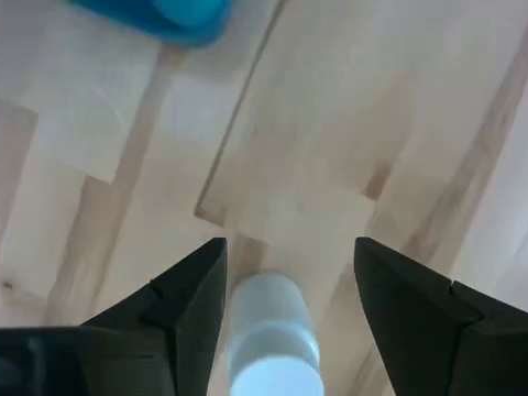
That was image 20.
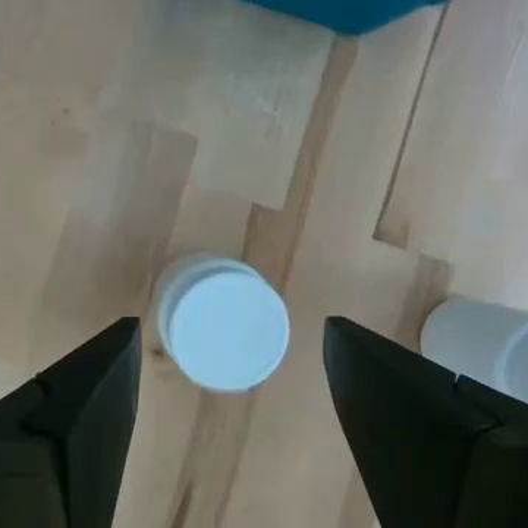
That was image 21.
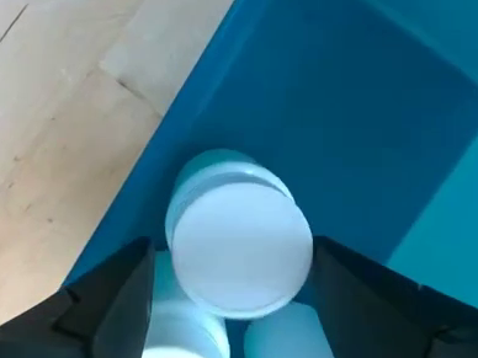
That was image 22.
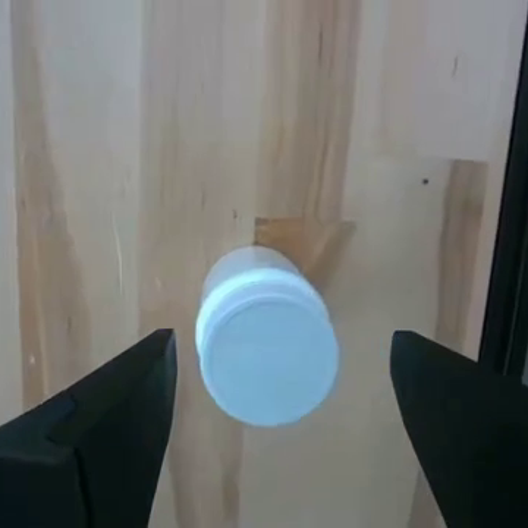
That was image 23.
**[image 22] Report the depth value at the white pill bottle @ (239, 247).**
9.9 cm.

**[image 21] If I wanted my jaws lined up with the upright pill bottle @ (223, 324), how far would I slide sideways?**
Left by 0.4 cm.

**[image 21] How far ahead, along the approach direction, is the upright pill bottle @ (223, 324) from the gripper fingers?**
2.3 cm.

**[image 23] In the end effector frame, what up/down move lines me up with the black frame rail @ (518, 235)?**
Up by 0.3 cm.

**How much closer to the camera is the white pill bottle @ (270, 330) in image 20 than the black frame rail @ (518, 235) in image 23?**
4.7 cm.

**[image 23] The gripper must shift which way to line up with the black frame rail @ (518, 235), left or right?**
Right.

